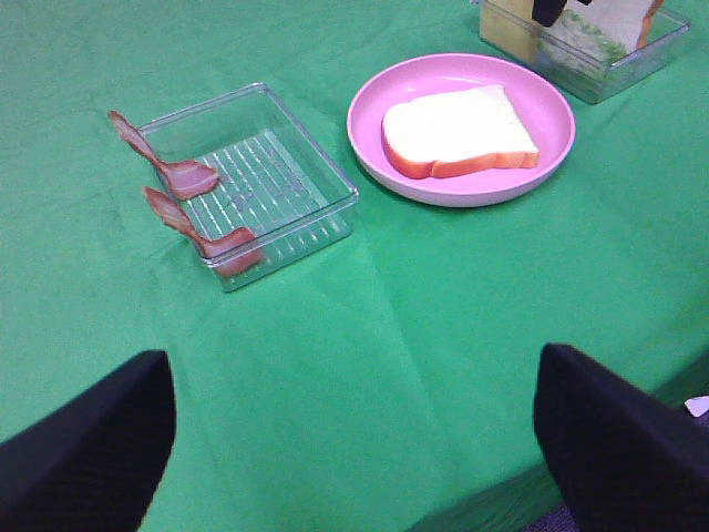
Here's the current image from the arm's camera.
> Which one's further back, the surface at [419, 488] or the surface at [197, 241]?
the surface at [197, 241]
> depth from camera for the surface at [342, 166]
524 millimetres
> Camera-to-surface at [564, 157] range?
514 millimetres
